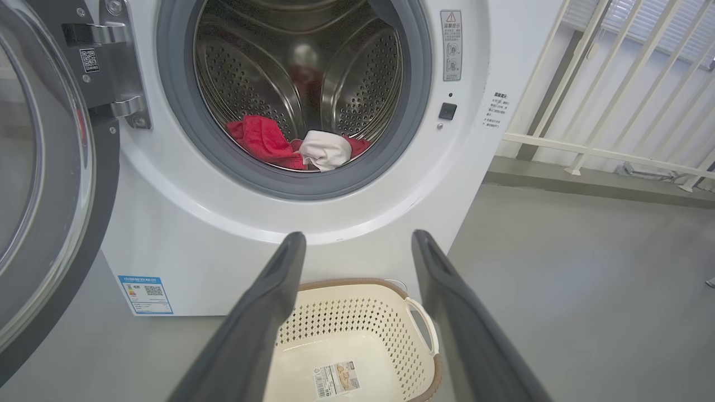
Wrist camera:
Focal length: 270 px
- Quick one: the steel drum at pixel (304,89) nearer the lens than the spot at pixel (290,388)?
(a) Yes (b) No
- b
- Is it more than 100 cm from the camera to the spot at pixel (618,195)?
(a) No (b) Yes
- b
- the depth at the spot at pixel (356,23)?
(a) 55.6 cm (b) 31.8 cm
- a
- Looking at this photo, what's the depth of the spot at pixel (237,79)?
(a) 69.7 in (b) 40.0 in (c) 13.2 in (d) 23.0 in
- d
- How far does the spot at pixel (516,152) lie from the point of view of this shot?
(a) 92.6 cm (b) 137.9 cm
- b
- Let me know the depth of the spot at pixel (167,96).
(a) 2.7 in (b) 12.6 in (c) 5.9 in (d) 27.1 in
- b
